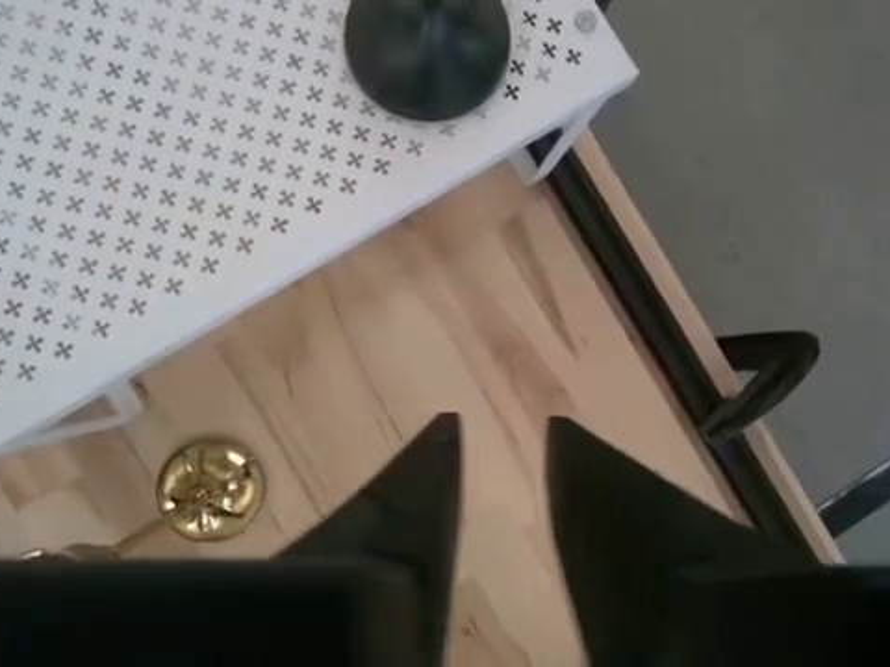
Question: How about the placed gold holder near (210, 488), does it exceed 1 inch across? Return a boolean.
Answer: True

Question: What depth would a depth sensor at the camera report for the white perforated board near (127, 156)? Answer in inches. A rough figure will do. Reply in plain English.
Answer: Somewhere near 9 inches.

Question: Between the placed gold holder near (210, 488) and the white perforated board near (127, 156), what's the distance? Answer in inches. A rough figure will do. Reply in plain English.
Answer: It's about 9 inches.

